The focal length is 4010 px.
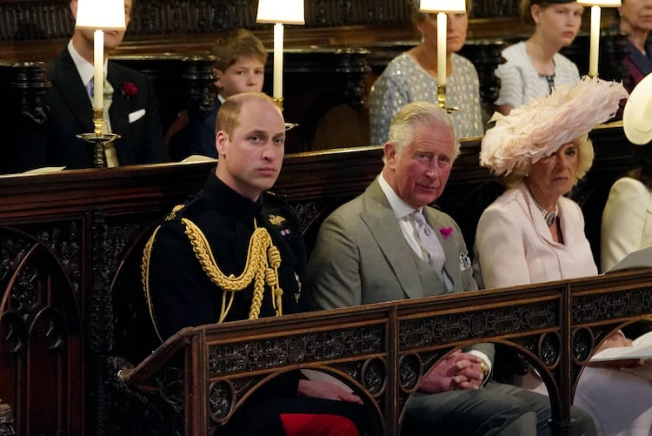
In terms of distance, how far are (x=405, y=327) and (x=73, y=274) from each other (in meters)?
0.93

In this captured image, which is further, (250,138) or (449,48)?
(449,48)

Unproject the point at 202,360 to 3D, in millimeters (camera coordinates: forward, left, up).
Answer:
(8761, 270, -311)

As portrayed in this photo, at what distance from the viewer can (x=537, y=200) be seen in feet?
37.1

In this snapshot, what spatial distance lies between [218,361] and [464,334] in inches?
45.2

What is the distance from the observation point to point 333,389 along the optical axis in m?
10.0

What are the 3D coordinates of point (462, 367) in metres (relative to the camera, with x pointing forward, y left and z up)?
(10.35, -0.35, -0.38)

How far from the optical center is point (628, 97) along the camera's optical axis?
40.4 feet

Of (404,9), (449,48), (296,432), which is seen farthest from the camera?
(404,9)

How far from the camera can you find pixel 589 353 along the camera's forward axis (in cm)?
1034

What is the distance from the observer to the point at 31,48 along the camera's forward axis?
14.1 meters

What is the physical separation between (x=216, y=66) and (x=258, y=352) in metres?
3.97

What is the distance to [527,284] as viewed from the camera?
10330 millimetres

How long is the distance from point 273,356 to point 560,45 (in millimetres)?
5949

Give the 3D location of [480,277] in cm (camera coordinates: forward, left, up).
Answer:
(1134, -43, -17)

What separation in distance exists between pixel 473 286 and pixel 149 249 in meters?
1.38

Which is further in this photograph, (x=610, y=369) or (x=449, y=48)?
(x=449, y=48)

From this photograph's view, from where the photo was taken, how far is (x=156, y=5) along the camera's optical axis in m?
14.9

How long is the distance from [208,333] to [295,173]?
7.53 ft

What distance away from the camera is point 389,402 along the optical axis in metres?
9.50

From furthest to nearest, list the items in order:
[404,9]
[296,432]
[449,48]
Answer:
[404,9] → [449,48] → [296,432]

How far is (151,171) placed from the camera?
10295 mm

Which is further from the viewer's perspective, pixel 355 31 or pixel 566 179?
pixel 355 31
